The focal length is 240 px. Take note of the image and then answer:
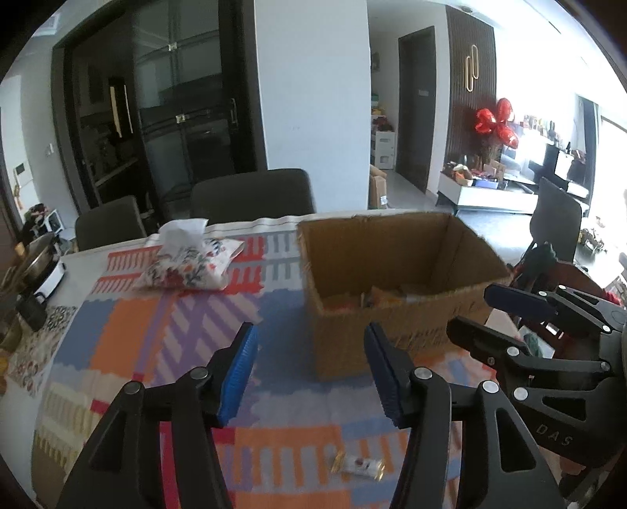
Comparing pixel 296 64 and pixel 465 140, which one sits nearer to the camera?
pixel 296 64

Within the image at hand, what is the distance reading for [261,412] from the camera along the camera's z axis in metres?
0.255

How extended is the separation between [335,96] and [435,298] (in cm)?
127.3

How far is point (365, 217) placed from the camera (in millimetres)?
302

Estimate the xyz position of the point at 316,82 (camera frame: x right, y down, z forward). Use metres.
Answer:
(0.028, -0.966, 0.995)

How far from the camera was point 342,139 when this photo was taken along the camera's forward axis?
3.990 feet

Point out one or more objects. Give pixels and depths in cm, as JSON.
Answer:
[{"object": "patterned tablecloth", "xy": [137, 332], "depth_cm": 34.7}, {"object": "open cardboard box", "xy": [395, 329], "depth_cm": 21.6}, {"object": "floral tissue pouch", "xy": [189, 262], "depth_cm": 40.7}, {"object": "small wrapped candy", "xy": [358, 465], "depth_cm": 18.9}]

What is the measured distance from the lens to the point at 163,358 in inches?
12.27

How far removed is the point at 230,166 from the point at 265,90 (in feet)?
1.721

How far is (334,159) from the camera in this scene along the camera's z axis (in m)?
1.289

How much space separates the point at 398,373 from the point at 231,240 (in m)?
0.456

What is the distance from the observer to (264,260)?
493mm

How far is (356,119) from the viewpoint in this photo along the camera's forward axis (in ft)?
3.757

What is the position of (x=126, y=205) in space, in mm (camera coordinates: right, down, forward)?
(-664, -219, 662)

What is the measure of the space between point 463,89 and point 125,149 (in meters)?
3.956

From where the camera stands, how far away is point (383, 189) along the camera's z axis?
1451 millimetres

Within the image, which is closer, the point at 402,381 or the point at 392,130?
the point at 402,381

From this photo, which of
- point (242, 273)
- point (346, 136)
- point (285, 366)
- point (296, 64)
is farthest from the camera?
point (346, 136)
